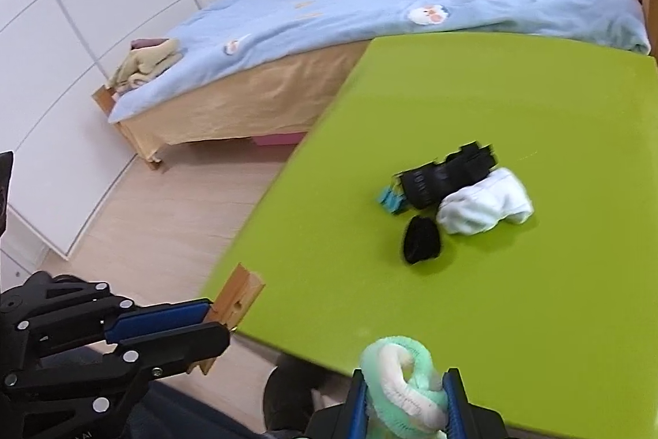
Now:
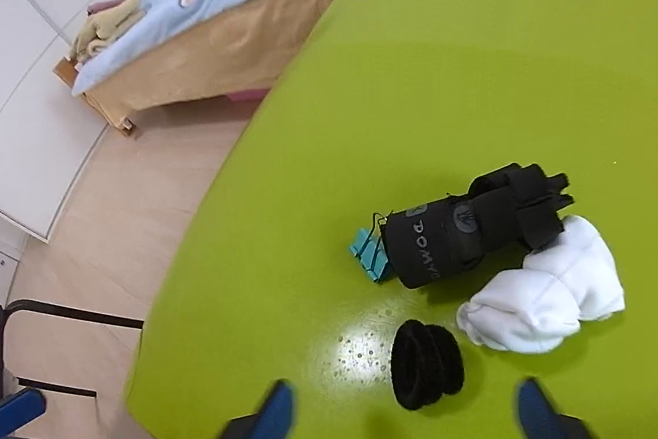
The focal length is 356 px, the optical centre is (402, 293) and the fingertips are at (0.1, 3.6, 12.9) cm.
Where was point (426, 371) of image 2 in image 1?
[420, 237]
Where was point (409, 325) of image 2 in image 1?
[414, 219]
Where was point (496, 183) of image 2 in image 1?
[456, 154]
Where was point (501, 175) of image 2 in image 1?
[459, 150]
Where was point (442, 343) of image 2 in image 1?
[430, 223]
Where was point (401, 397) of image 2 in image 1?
[407, 256]
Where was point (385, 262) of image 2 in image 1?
[400, 200]
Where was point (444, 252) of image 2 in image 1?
[432, 189]
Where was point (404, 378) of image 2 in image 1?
[409, 246]
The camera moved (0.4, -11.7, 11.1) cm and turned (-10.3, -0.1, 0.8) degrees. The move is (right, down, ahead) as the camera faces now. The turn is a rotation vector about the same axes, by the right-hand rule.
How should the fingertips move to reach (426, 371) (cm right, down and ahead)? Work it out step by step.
Same point in image 1: (420, 237)
Lens distortion: small
Without the rotation = (420, 237) rotated by (10.3, 0.1, -0.8) degrees = (420, 168)
Parallax in y = 168 − 371 = -203 px
Pixels from centre = 168 − 293 = -125 px
Depth = (focal length × move down − pixels from centre × move ahead) ÷ parallax = (356 × (-11.7) − (-125) × 11.1) ÷ (-203) = (-4165.2 − (-1387.5)) ÷ (-203) = -2777.7 ÷ (-203) = 13.7 cm
Right of the camera = (x − centre x) × depth ÷ focal length = (426 − 402) × 13.7 ÷ 356 = 0.9 cm
Down from the camera = (y − centre y) × depth ÷ focal length = (371 − 293) × 13.7 ÷ 356 = 3.0 cm
From the fingertips = (right, down, depth) − fingertips = (0.9, 3.0, 13.7) − (0.1, 3.6, 12.9) = (0.8, -0.6, 0.8) cm
Between the fingers? maybe
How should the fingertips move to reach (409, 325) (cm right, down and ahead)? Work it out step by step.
Same point in image 1: (414, 219)
Lens distortion: small
Without the rotation = (414, 219) rotated by (10.3, 0.1, -0.8) degrees = (414, 149)
Parallax in y = 149 − 325 = -176 px
Pixels from centre = 149 − 293 = -144 px
Depth = (focal length × move down − pixels from centre × move ahead) ÷ parallax = (356 × (-11.7) − (-144) × 11.1) ÷ (-176) = (-4165.2 − (-1598.4)) ÷ (-176) = -2566.8 ÷ (-176) = 14.6 cm
Right of the camera = (x − centre x) × depth ÷ focal length = (409 − 402) × 14.6 ÷ 356 = 0.3 cm
Down from the camera = (y − centre y) × depth ÷ focal length = (325 − 293) × 14.6 ÷ 356 = 1.3 cm
From the fingertips = (right, down, depth) − fingertips = (0.3, 1.3, 14.6) − (0.1, 3.6, 12.9) = (0.2, -2.3, 1.7) cm
Between the fingers? no
